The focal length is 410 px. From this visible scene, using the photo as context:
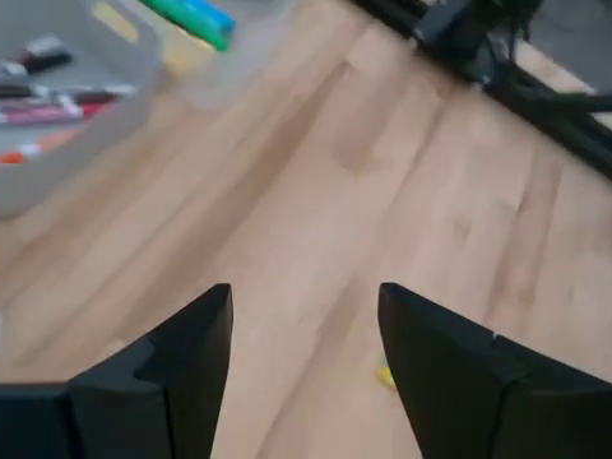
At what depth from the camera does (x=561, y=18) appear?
9.313 feet

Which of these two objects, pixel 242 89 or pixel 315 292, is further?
pixel 242 89

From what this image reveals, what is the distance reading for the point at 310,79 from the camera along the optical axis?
1.597 ft

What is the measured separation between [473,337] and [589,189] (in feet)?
2.043

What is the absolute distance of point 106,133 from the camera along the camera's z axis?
33.2cm

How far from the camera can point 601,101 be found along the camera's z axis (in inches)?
21.63

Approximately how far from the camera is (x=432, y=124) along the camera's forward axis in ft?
1.734

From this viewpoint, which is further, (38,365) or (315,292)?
(315,292)

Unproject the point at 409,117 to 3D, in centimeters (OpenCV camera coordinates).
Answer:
(12.6, -13.7, 51.9)

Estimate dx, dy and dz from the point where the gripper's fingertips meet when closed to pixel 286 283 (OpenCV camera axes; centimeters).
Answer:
(-1.9, 2.7, 25.2)

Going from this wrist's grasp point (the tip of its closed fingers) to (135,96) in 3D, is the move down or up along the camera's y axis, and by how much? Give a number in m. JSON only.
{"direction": "up", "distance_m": 0.130}

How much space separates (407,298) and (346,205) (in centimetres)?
33.0

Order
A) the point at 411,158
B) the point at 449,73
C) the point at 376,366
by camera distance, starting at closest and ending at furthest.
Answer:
the point at 376,366, the point at 411,158, the point at 449,73

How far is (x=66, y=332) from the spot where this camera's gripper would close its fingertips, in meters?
0.250

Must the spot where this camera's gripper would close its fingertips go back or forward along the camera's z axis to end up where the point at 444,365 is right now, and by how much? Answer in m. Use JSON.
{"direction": "back", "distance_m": 0.033}

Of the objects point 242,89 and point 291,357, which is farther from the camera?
point 242,89

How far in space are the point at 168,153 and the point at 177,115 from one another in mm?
47

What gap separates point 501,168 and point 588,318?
195mm

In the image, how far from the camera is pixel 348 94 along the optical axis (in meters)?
0.499

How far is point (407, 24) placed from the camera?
584mm

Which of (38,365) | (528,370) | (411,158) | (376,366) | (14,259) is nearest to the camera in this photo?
(528,370)

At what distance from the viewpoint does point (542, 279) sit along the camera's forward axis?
47.7 cm

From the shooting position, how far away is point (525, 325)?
439 mm

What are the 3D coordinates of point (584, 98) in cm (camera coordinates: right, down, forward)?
(35.6, -16.8, 56.0)

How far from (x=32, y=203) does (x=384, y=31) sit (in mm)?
495

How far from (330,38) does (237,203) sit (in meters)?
0.285

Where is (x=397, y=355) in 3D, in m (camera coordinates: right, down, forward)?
(0.021, 0.029, 0.096)
